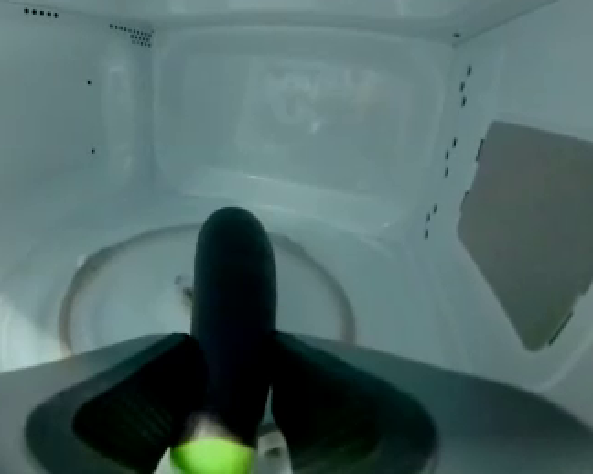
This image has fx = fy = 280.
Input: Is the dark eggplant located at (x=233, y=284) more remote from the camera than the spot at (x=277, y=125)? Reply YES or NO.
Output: NO
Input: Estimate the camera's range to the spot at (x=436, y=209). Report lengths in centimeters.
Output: 21.3 centimeters
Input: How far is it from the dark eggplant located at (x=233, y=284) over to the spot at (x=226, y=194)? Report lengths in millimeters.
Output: 183 millimeters
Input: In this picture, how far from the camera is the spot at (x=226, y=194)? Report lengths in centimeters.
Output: 27.9 centimeters
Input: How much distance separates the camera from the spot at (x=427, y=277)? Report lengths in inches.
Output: 7.9 inches
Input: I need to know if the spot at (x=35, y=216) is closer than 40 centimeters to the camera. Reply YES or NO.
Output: YES
